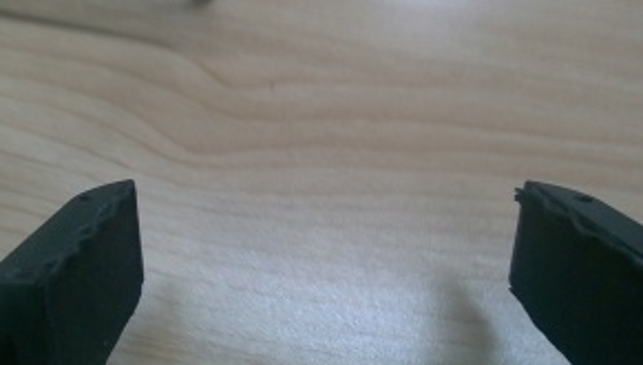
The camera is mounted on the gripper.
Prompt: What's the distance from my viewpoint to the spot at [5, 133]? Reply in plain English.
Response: Around 132 mm.

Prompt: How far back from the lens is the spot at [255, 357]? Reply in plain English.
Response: The spot at [255, 357] sits about 109 mm away.

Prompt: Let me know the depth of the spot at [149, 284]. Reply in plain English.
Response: I'd estimate 115 mm.

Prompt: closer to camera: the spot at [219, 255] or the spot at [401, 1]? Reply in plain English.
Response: The spot at [219, 255], I think.

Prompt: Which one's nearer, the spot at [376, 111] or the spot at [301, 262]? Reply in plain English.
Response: The spot at [301, 262] is nearer the lens.

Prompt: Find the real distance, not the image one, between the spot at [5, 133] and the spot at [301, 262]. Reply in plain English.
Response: 93 mm

